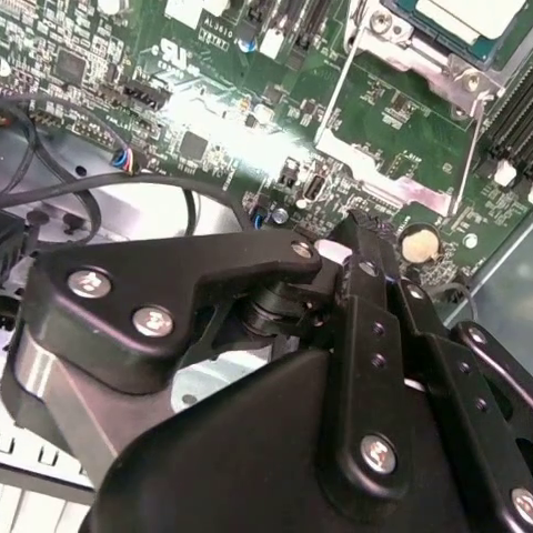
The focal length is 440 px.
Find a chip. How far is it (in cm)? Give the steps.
Position in the image: (70, 67)
Edge pixels: (64, 81), (75, 54)
Span in pixels = √((75 − 64)² + (81 − 54)²) = 29 px
Physical span ≈ 1.3 cm
Distance = focal length × physical span / span in pixels = 440 × 1.3 / 29 = 19.7 cm
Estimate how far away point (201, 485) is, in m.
0.053
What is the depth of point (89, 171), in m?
0.226
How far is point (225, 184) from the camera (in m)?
0.217
